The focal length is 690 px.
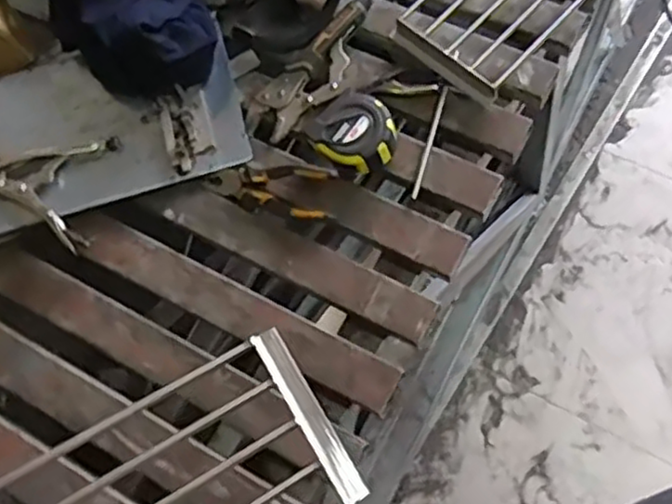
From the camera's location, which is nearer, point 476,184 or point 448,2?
point 476,184

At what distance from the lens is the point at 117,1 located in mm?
808

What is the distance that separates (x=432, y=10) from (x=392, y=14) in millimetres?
54

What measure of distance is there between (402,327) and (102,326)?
31.3 centimetres

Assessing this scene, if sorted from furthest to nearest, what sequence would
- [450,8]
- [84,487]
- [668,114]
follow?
1. [668,114]
2. [450,8]
3. [84,487]

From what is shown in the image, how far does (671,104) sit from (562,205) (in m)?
0.378

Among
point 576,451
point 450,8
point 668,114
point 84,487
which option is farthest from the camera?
point 668,114

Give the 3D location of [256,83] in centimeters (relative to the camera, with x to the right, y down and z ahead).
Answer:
(-9.1, -19.8, 82.0)

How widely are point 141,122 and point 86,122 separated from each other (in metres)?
0.061

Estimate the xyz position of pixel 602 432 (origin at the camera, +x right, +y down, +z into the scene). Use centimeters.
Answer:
(54.8, 37.3, 138.8)

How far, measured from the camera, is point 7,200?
0.795 meters

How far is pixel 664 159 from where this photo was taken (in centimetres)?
154.4

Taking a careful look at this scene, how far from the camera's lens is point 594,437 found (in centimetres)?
138.7

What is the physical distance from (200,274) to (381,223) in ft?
0.663

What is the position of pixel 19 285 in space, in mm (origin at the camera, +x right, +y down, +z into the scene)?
(-337, 34, 806)

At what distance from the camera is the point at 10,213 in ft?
2.623

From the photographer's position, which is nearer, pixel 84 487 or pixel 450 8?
pixel 84 487

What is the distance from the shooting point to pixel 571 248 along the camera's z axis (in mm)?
1530

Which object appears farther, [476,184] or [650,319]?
[650,319]

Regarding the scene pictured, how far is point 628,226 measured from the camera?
1.519 meters

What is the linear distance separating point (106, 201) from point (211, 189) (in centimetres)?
11.3

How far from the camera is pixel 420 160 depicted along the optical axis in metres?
0.749

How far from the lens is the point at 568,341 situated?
1.485 metres
